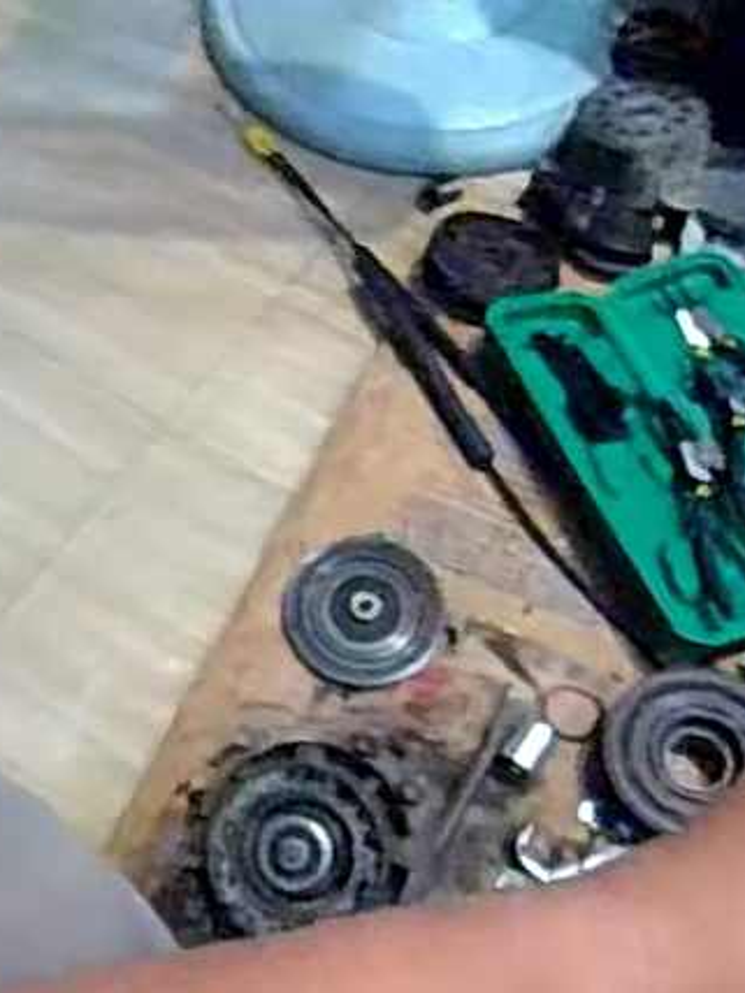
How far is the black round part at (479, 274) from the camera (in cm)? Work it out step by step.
Opposite edges: (417, 267), (560, 267)
Real size: about 11.0 cm
Apparent size = 560 - 417 = 143 px
Focal length: about 1420 px
Depth = focal length * real size / apparent size = 1420 * 11.0 / 143 = 109.2 cm
